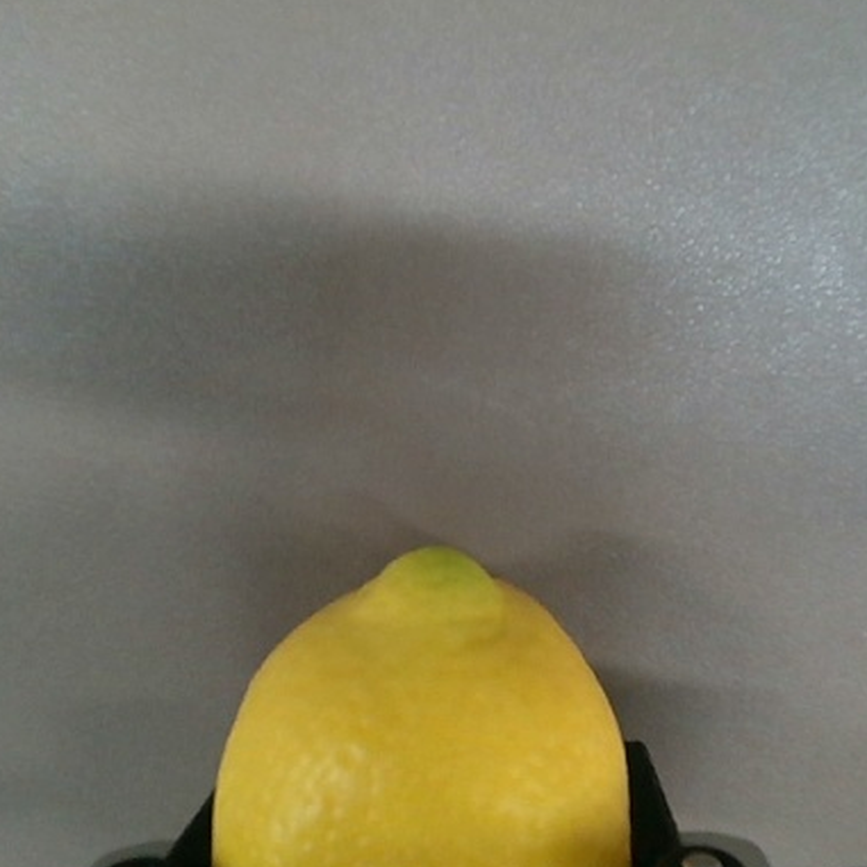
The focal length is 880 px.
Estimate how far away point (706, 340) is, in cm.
15.0
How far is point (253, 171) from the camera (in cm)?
14.8
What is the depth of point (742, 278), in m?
0.148
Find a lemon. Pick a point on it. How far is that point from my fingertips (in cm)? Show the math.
Where the fingertips would meet: at (441, 783), depth ≈ 16.4 cm
Lemon: at (419, 829), depth ≈ 11.1 cm
Ahead = object depth - fingertip depth = 11.1 - 16.4 = -5.3 cm
Right of the fingertips ≈ 0.1 cm
Down from the fingertips ≈ -1.3 cm
Straight-line distance = sqrt(ahead^2 + right^2 + down^2) = sqrt((-5.3)^2 + 0.1^2 + (-1.3)^2) = 5.5 cm
